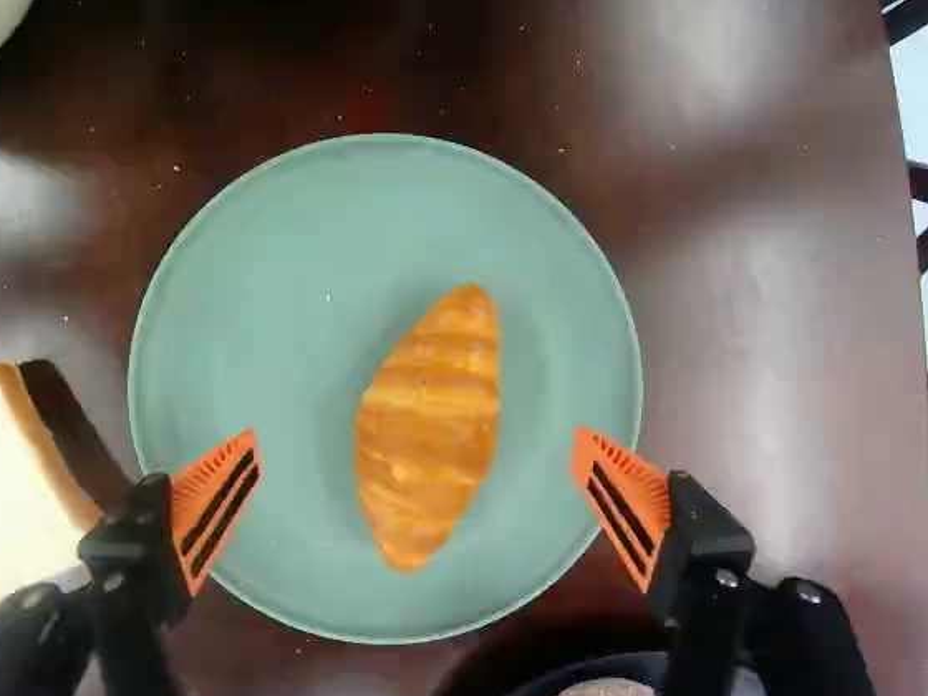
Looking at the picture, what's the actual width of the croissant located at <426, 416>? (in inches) I'd put it at 2.5 inches.
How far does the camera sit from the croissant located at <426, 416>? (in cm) 16.9 centimetres from the camera.
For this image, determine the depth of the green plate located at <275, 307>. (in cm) It's 20.4 centimetres away.
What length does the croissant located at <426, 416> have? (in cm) It's about 12.0 centimetres long.
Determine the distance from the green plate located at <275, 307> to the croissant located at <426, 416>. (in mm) They're about 98 millimetres apart.
